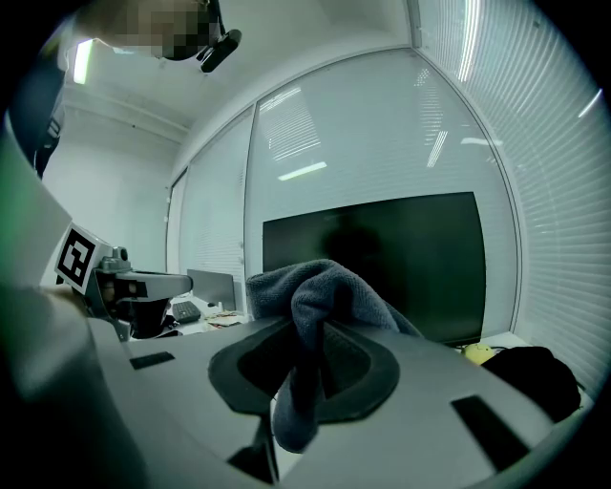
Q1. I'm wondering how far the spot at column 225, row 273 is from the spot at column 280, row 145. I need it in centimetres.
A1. 84.1 centimeters.

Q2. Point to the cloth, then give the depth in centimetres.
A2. column 320, row 286, 8.7 centimeters

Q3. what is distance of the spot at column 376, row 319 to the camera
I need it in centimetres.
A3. 7.7 centimeters.

